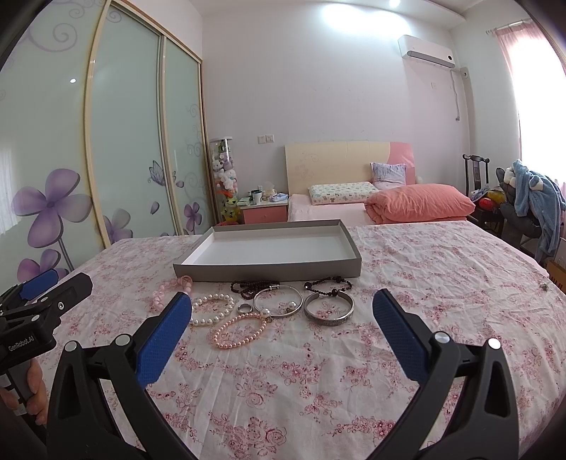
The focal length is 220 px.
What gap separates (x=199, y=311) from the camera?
11.30 inches

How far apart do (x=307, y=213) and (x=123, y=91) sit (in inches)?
66.06

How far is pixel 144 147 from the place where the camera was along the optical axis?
1.25 m

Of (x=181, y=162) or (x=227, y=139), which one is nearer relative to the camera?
(x=181, y=162)

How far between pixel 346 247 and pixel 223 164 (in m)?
2.02

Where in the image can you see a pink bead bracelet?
(166, 292)

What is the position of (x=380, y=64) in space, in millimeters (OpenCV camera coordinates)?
(1161, -1964, 1852)

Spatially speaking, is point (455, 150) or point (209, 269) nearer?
point (209, 269)

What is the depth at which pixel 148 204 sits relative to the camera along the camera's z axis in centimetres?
132.4

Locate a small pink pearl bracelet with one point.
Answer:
[241,331]

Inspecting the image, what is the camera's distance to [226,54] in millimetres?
1911

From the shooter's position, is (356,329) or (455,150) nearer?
(356,329)

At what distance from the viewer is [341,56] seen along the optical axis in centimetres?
186.6

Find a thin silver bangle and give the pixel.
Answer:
(278,303)

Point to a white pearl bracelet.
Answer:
(212, 311)

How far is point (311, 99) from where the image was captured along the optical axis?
2.08 metres

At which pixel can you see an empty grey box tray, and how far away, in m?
(269, 272), 0.343 m

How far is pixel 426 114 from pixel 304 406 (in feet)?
9.93

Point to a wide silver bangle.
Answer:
(329,310)

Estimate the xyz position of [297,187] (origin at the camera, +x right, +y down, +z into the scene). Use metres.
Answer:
(0.158, -0.452, 2.324)

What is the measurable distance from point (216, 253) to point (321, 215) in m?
1.29

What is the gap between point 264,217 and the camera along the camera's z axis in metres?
2.17

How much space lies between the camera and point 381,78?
191.7 centimetres
